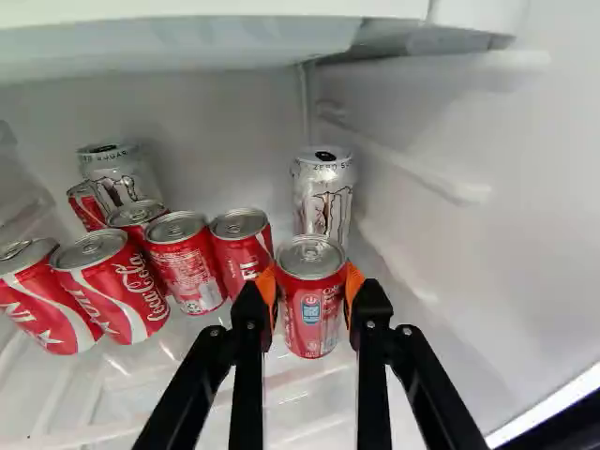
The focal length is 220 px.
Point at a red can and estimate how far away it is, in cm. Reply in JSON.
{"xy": [241, 248], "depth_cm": 19.3}
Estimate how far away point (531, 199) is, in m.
0.099
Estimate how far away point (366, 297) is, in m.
0.137
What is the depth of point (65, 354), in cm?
19.9
